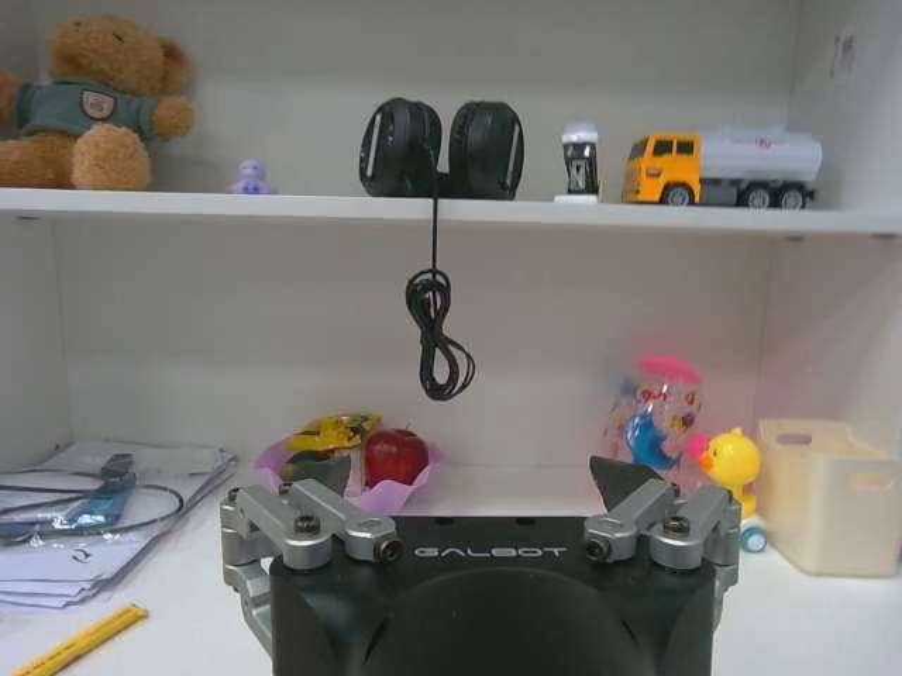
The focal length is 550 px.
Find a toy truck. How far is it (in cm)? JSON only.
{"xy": [727, 168], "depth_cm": 58.9}
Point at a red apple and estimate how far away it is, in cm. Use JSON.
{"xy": [396, 454], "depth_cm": 63.9}
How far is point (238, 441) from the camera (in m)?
0.769
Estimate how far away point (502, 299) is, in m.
0.741
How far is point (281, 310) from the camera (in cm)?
73.9
